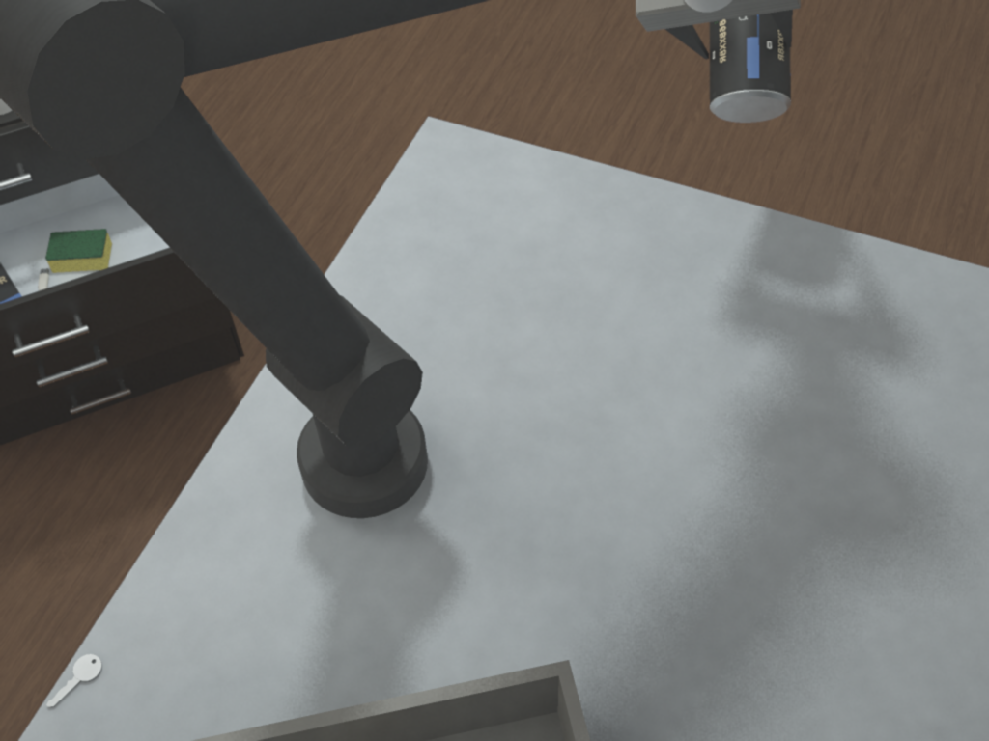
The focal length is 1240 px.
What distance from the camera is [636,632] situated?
100.9 centimetres

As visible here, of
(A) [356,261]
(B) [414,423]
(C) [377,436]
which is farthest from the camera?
(A) [356,261]

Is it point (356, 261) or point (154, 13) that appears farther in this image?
point (356, 261)

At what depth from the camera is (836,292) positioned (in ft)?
3.978

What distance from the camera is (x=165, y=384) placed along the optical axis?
224.7 cm

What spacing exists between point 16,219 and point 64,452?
45.1cm

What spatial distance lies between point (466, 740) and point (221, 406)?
1.375m

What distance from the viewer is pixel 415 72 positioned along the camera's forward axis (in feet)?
9.026

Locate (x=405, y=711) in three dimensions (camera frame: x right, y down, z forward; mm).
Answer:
(-65, 249, 903)

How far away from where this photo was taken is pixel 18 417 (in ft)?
7.059

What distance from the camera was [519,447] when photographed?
1118mm

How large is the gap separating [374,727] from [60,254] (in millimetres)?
1196

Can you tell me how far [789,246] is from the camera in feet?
4.101

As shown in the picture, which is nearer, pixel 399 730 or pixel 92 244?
pixel 399 730

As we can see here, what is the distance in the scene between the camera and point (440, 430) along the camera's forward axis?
113.1 cm

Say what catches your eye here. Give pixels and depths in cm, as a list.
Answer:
- key (81, 674): 99.9 cm

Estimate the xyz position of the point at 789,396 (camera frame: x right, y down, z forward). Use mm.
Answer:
(272, 24, 1142)

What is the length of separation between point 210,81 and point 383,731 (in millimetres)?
2118
